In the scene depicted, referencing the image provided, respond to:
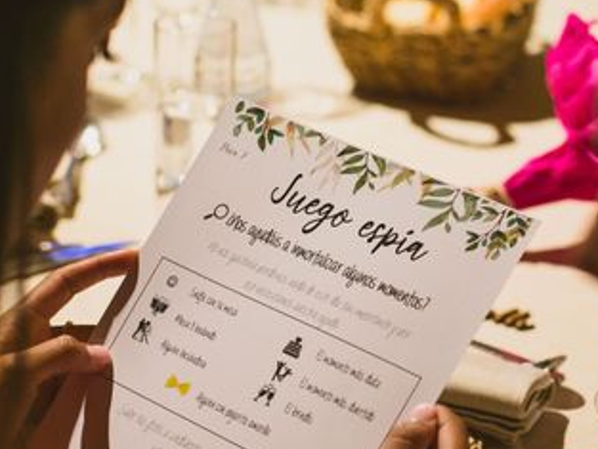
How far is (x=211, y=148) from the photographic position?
1035mm

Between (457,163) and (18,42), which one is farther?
(457,163)

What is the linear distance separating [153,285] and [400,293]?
202mm

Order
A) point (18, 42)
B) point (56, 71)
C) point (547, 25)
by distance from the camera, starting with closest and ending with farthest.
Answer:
point (18, 42) → point (56, 71) → point (547, 25)

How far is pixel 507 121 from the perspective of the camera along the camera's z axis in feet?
5.28

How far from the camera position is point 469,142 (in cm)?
155

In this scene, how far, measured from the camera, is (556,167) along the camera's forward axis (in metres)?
1.19

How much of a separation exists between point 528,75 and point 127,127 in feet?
1.69

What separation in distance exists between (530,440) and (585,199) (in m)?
0.26

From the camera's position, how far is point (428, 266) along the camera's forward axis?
2.97ft

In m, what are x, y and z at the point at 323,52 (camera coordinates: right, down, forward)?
(0.03, -0.23, 1.83)

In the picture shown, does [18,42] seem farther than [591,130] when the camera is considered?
No

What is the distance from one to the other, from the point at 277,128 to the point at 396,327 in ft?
0.65

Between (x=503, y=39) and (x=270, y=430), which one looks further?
(x=503, y=39)

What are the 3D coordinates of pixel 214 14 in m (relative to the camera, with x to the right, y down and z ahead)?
(-0.10, -0.24, 1.62)

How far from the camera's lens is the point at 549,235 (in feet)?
4.39

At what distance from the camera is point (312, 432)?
891mm

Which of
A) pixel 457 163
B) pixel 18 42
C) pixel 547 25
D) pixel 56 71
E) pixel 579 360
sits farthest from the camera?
pixel 547 25

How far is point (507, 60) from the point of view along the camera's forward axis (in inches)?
63.4

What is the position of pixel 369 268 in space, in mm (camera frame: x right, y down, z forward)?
(47, 29, 919)

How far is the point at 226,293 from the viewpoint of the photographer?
0.97 m

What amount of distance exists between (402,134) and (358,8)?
0.25 m

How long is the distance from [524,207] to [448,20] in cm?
45
